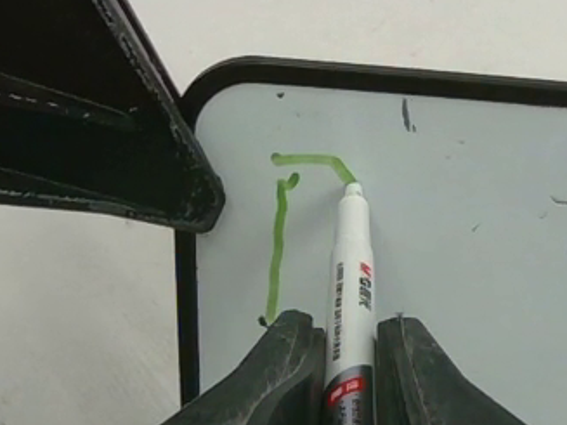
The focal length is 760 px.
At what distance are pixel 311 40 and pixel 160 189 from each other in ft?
1.073

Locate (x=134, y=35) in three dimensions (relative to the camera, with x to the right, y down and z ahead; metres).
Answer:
(-0.032, -0.039, 0.170)

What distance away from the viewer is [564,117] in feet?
0.591

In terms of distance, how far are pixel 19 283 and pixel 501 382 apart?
258mm

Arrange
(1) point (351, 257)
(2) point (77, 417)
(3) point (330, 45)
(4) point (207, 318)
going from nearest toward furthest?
1. (1) point (351, 257)
2. (4) point (207, 318)
3. (2) point (77, 417)
4. (3) point (330, 45)

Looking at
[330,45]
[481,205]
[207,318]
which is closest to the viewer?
[481,205]

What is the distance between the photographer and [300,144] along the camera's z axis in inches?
7.38

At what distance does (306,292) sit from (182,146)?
2.14 inches

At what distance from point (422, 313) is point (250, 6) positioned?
0.350m

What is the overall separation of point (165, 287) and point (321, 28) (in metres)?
0.213

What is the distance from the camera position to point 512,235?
19.6 centimetres

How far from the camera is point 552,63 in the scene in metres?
0.486

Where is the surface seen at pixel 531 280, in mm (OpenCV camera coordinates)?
(69, 19, 202)

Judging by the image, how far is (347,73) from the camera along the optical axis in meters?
0.179

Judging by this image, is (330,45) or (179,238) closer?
(179,238)

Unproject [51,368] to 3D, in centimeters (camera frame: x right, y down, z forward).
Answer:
(-10.7, 7.3, 36.1)

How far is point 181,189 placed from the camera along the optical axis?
189 mm

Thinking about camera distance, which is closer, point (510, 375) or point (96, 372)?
point (510, 375)

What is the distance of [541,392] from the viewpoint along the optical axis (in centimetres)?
22.1

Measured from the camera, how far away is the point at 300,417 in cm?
9.7

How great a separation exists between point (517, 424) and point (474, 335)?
0.131m

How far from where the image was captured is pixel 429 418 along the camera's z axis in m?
0.086

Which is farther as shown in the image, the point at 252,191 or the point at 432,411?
the point at 252,191
